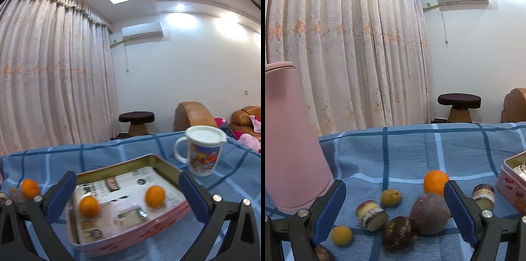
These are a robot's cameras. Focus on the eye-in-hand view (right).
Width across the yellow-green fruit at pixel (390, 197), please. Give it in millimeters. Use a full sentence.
The yellow-green fruit at pixel (390, 197) has a width of 30 mm.
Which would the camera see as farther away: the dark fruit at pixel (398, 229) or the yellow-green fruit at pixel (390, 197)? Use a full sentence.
Of the dark fruit at pixel (398, 229) and the yellow-green fruit at pixel (390, 197), the one with the larger depth is the yellow-green fruit.
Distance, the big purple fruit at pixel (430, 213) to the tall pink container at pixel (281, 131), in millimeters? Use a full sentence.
The big purple fruit at pixel (430, 213) and the tall pink container at pixel (281, 131) sit about 208 mm from each other.
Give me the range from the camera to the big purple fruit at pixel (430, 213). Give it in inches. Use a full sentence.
In camera coordinates, the big purple fruit at pixel (430, 213) has a depth of 5.7 in.
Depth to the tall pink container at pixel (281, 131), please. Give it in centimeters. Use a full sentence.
From the lens, the tall pink container at pixel (281, 131) is about 16.3 cm away.
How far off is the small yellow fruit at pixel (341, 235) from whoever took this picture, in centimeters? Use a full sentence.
Measured from the camera, the small yellow fruit at pixel (341, 235) is 14.7 cm away.
